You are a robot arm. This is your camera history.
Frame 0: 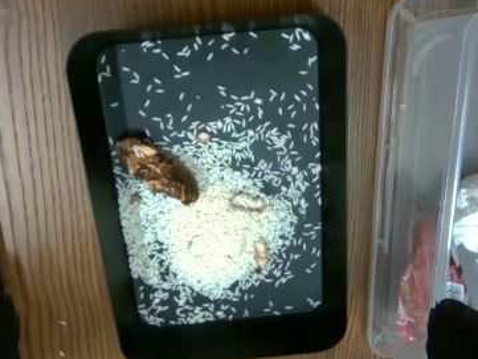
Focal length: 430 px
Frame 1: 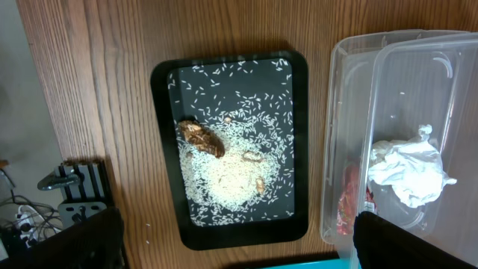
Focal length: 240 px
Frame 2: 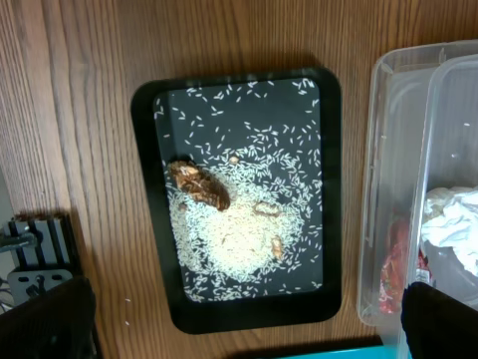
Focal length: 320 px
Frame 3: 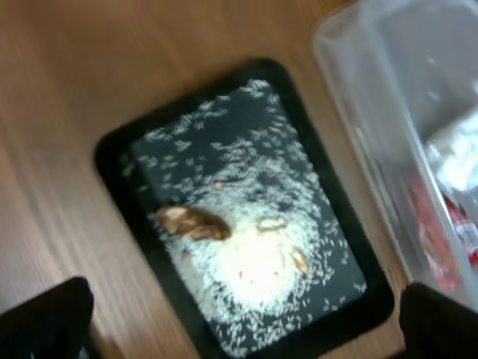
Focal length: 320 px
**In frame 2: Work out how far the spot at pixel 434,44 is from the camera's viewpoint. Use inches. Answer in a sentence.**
The spot at pixel 434,44 sits about 12.0 inches away.

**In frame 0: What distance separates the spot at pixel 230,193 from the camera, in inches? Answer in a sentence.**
It's roughly 13.8 inches from the lens.

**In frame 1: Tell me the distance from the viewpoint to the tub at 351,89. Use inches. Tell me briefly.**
Roughly 12.6 inches.

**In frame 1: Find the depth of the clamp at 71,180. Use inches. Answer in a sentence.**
That's 13.2 inches.

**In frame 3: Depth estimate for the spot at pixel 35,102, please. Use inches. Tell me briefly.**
Close to 12.3 inches.

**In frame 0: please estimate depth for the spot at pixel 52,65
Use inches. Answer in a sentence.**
The depth is 12.2 inches.

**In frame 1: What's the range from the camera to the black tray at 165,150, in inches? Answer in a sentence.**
It's roughly 13.5 inches from the lens.

